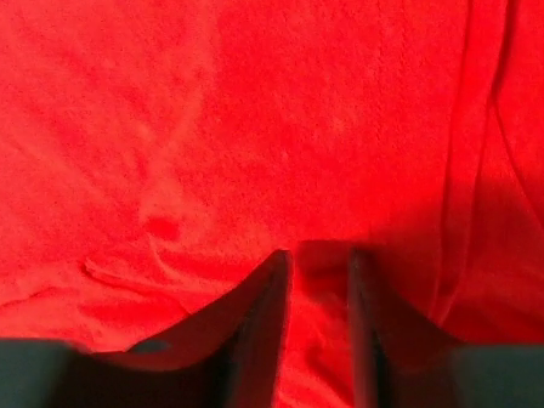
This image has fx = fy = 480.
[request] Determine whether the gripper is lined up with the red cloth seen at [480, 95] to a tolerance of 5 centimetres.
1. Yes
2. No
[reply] 2
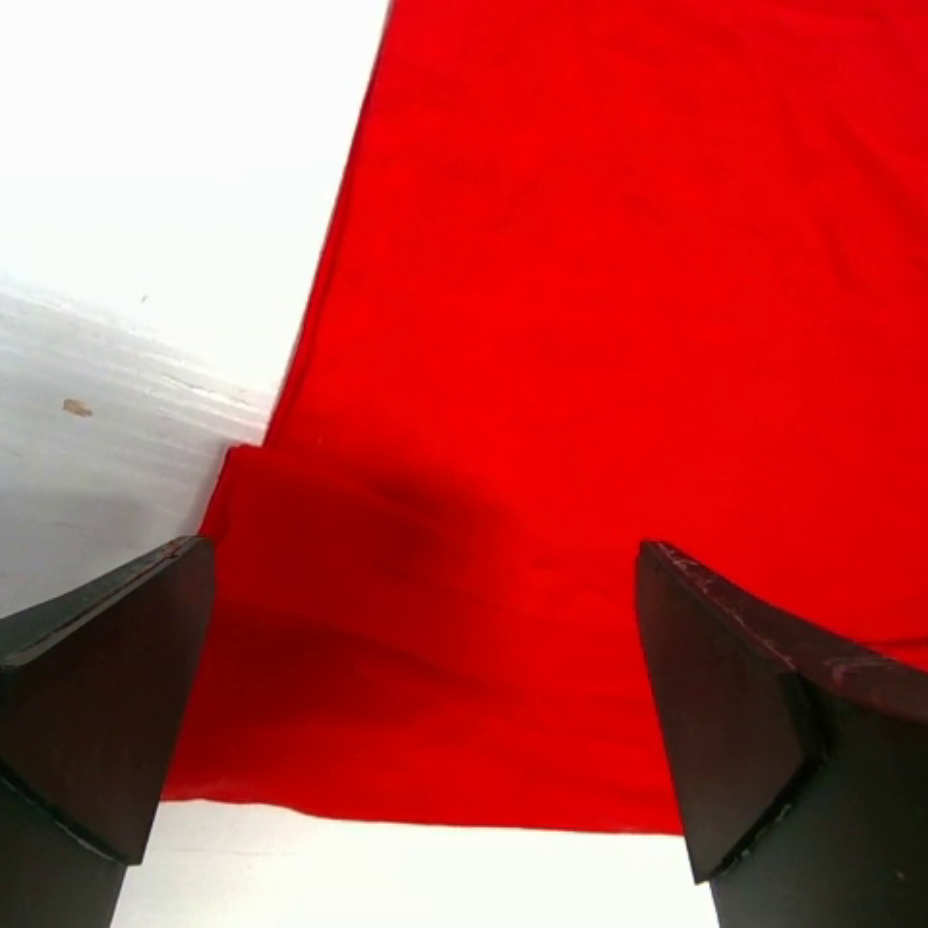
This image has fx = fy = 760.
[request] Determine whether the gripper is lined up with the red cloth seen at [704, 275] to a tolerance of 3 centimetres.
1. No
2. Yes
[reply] 1
